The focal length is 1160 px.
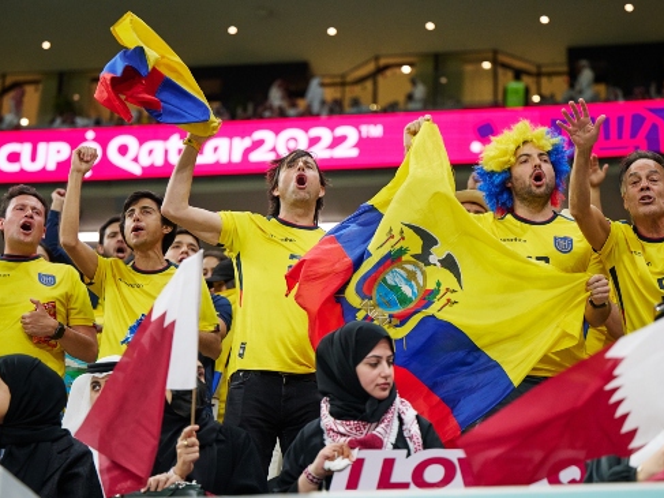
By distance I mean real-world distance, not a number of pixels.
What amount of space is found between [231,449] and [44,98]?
655 inches

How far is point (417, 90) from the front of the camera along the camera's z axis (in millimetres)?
17175

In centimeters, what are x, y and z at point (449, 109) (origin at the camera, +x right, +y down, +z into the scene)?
(154, -182, 1516)

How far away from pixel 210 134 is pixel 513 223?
1501mm

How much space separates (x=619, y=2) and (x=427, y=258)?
14.2 metres

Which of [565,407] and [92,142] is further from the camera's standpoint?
[92,142]

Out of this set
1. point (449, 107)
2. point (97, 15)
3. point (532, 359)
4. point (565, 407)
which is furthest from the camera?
point (97, 15)

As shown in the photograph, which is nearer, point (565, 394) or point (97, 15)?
point (565, 394)

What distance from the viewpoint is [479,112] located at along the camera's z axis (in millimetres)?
14778

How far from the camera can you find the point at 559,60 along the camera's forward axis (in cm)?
1983

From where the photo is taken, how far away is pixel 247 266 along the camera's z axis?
538cm

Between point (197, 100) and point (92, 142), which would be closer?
point (197, 100)

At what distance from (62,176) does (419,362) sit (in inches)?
438

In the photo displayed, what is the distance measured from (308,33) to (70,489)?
624 inches

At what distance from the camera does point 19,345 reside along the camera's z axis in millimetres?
5688

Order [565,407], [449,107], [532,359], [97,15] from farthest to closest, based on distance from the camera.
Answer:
[97,15] → [449,107] → [532,359] → [565,407]

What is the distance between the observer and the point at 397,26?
19.2 metres

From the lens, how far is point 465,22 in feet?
62.3

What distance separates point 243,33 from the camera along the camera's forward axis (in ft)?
64.8

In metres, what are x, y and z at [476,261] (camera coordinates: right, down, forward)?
(0.65, 0.06, 5.20)

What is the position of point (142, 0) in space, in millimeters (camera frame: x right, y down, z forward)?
(-3067, -4016, 18799)

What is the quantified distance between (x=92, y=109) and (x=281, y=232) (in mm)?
13263

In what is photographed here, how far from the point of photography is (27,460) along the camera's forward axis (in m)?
4.55
